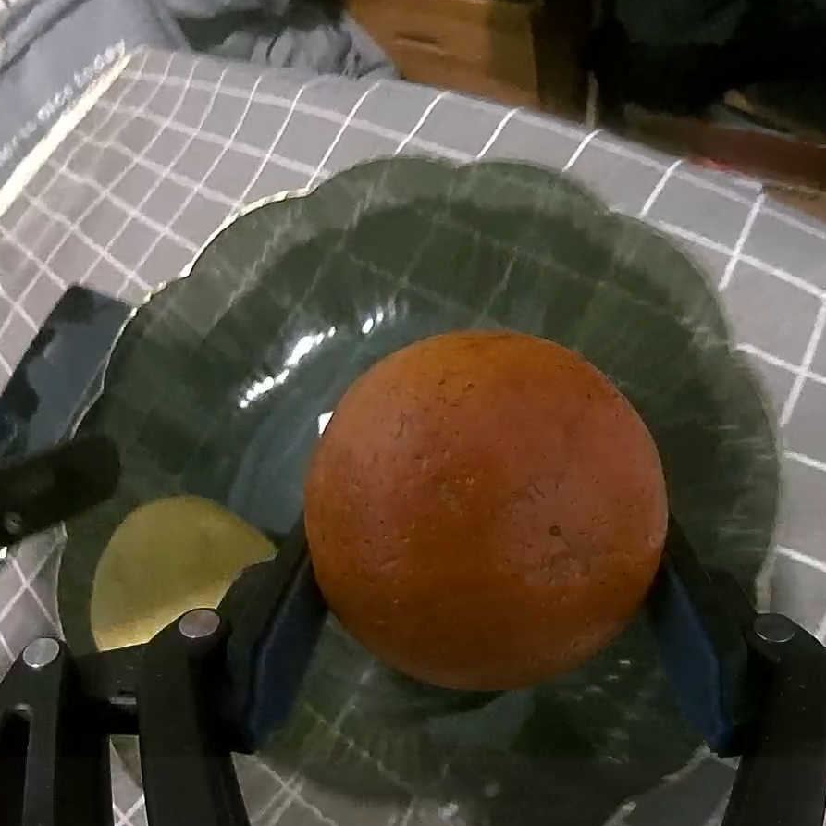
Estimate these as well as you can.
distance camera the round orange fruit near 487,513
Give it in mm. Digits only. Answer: 81
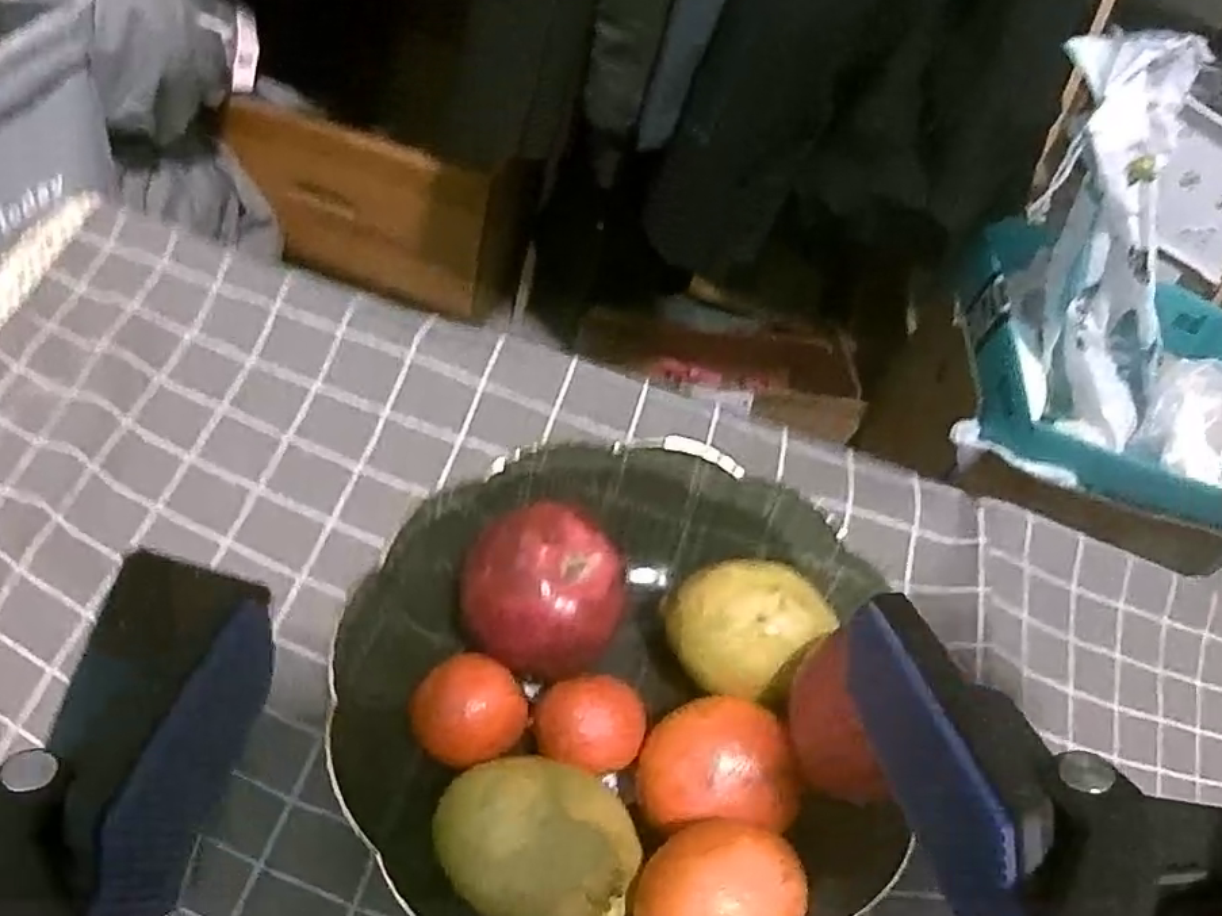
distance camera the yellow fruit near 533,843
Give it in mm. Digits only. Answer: 244
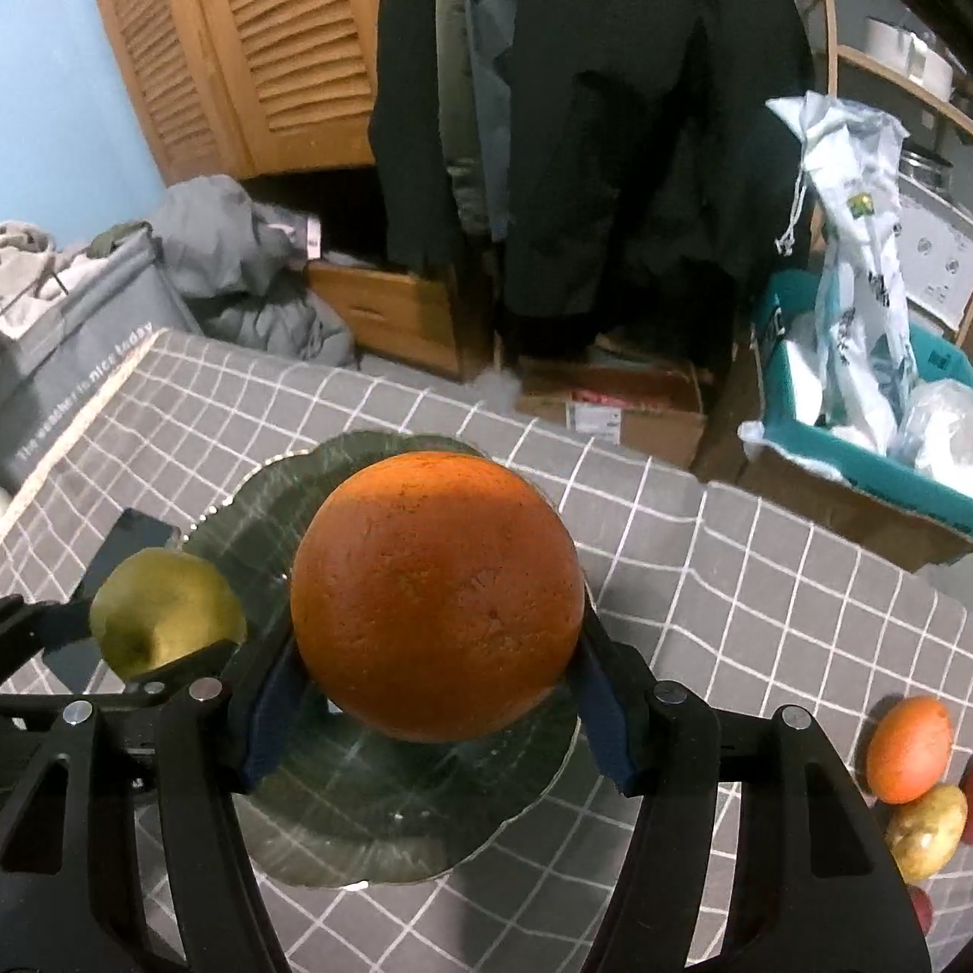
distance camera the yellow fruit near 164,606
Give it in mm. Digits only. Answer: 146
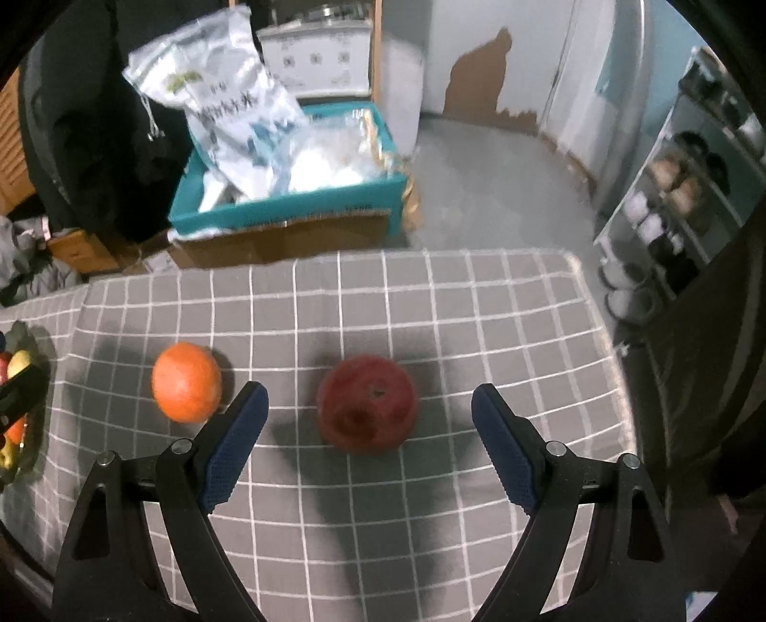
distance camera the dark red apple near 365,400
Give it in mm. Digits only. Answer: 171
